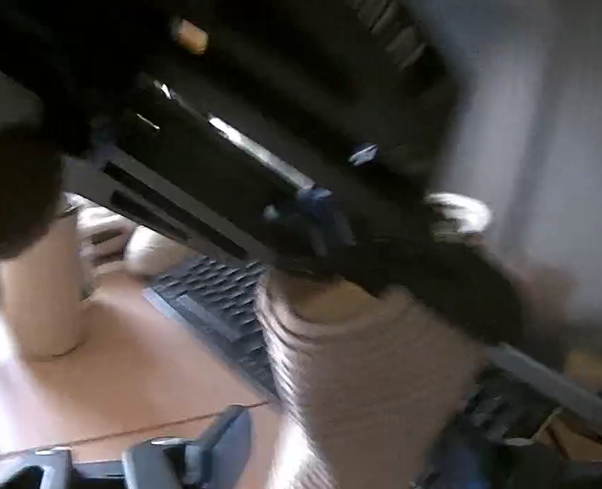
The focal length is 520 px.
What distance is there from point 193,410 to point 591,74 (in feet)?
1.23

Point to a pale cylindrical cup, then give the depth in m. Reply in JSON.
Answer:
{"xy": [46, 297], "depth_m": 0.409}

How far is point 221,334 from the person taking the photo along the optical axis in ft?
1.59

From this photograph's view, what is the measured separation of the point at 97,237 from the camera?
644 millimetres

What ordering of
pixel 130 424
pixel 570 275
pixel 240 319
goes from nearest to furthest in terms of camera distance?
pixel 570 275 → pixel 130 424 → pixel 240 319

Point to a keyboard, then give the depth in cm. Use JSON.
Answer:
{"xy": [221, 302], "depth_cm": 52.9}

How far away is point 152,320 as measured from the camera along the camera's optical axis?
1.766 feet

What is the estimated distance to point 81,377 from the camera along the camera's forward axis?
0.43m

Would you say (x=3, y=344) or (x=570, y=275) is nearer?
(x=570, y=275)

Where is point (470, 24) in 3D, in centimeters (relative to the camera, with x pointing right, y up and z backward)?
(11.5, 15.7, -33.4)

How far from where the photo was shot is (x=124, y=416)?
38.8cm

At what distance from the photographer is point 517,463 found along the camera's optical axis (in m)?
0.08

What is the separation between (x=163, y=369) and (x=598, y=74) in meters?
0.41

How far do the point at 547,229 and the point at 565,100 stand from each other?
79mm

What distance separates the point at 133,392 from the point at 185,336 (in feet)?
0.33

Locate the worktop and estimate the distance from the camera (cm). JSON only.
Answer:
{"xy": [108, 380], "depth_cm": 43.1}

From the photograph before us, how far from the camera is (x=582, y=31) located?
26.2cm

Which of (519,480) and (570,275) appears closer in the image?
(519,480)

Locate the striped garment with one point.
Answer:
[369, 402]

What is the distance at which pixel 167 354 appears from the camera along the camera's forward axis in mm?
481

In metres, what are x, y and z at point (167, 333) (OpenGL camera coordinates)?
(-0.136, -0.087, -0.516)
